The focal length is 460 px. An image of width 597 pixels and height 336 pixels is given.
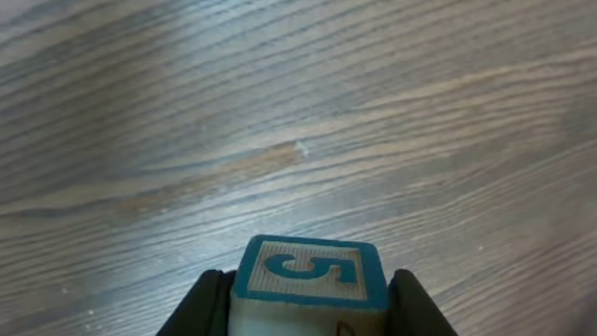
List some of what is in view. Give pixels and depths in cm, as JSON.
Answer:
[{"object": "pale wooden cube", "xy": [311, 301], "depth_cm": 8.1}]

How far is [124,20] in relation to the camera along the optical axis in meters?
0.24

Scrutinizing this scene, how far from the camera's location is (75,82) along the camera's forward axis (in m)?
0.25

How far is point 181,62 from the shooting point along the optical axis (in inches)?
10.22

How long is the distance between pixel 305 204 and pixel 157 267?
104 mm

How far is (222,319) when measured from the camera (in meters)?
0.08

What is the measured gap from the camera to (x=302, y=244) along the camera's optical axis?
9.9 centimetres

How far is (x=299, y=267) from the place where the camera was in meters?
0.09

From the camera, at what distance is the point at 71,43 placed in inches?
9.47

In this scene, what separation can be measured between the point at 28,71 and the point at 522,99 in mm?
323

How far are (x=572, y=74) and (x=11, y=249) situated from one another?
397 mm

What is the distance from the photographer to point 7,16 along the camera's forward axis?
0.749ft

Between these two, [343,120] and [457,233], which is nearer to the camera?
[343,120]

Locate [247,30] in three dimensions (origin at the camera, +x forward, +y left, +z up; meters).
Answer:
(0.264, 0.030, 0.081)

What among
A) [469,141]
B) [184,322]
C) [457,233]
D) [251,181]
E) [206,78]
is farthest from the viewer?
[457,233]

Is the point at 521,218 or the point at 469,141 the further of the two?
the point at 521,218

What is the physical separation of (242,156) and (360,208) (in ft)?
0.31

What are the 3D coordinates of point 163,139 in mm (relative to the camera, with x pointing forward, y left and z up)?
(272, 81, 17)
